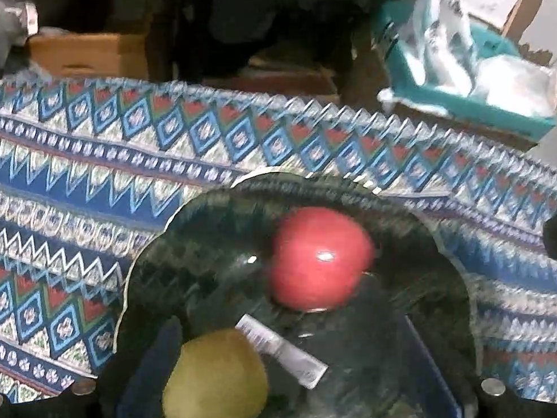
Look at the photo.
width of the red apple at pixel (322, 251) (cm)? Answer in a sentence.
Measured across, the red apple at pixel (322, 251) comes to 6.8 cm.
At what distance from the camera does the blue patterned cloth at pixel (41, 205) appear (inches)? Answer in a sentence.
Along the camera's viewing axis, the blue patterned cloth at pixel (41, 205) is 10.4 in out.
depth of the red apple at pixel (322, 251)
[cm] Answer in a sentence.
In camera coordinates, the red apple at pixel (322, 251) has a depth of 22.8 cm.
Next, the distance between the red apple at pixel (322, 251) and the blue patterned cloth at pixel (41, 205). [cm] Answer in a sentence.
A string stretched from the red apple at pixel (322, 251) to the blue patterned cloth at pixel (41, 205) would measure 25.5 cm.
